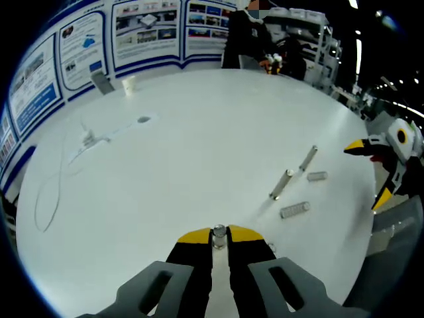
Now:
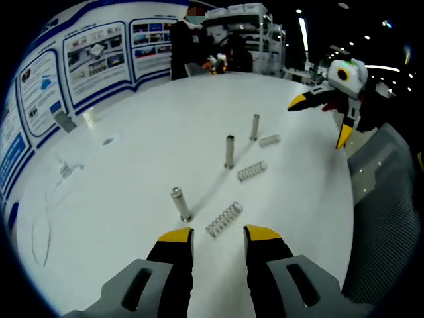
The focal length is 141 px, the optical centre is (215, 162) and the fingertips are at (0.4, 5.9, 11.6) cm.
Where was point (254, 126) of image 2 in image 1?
[307, 158]
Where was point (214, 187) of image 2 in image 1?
[254, 216]
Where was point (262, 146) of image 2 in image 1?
[309, 180]
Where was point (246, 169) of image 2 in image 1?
[290, 208]
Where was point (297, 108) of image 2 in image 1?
[352, 152]
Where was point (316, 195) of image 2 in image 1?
[337, 245]
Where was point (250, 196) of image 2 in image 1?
[286, 237]
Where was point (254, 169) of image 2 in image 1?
[297, 208]
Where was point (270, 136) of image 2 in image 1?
[319, 172]
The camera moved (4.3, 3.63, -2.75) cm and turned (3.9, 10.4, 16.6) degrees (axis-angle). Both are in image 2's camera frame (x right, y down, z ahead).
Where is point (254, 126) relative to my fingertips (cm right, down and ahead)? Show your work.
In image 1: (307, 158)
Lens distortion: too large to triangulate
Estimated depth ≈ 27.4 cm
Right of the camera ≈ 7.9 cm
Down from the camera ≈ -7.3 cm
From the fingertips = (right, down, depth) - fingertips = (7.9, -7.3, 27.4) - (0.4, 5.9, 11.6) = (7.5, -13.2, 15.8) cm
Between the fingers? no
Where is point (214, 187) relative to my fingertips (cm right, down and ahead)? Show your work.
In image 1: (254, 216)
Lens distortion: too large to triangulate
Estimated depth ≈ 20.7 cm
Right of the camera = (x - centre x) · depth / focal length = (214 - 215) · 20.7 / 141 = -0.1 cm
Down from the camera = (y - centre y) · depth / focal length = (187 - 162) · 20.7 / 141 = 3.7 cm
From the fingertips = (right, down, depth) - fingertips = (-0.1, 3.7, 20.7) - (0.4, 5.9, 11.6) = (-0.5, -2.2, 9.1) cm
Between the fingers? no
